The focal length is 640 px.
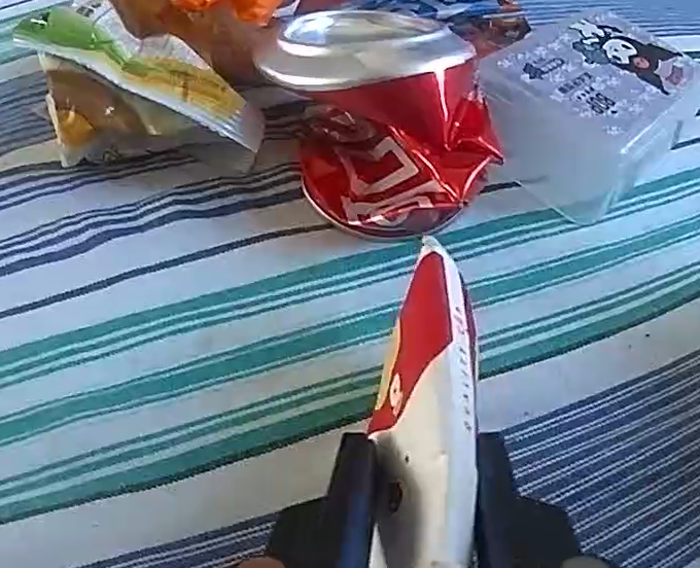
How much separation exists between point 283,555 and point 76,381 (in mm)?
87

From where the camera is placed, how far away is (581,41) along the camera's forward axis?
0.674 feet

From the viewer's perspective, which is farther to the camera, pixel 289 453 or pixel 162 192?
pixel 162 192

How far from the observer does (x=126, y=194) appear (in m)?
0.186

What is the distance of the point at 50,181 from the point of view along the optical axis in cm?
18.6

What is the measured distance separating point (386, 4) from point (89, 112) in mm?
102

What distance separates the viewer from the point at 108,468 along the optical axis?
0.134 m

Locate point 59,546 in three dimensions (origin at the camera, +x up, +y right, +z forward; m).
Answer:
(-0.057, -0.066, 0.121)

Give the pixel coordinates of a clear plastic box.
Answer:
(594, 107)

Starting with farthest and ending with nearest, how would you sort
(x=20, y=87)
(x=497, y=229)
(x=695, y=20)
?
(x=695, y=20) > (x=20, y=87) > (x=497, y=229)

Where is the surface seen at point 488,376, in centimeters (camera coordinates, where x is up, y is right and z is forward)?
(-2.3, 3.5, 15.6)

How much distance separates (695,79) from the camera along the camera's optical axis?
19.9cm

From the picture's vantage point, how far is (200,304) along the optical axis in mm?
163

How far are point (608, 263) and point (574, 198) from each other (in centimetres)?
2.4

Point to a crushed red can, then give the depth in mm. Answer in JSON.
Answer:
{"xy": [399, 127], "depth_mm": 158}

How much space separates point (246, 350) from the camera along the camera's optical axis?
6.14 inches

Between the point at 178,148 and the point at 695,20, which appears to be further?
the point at 695,20

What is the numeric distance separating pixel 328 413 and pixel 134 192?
0.305 ft

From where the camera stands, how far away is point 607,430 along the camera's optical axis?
147 mm
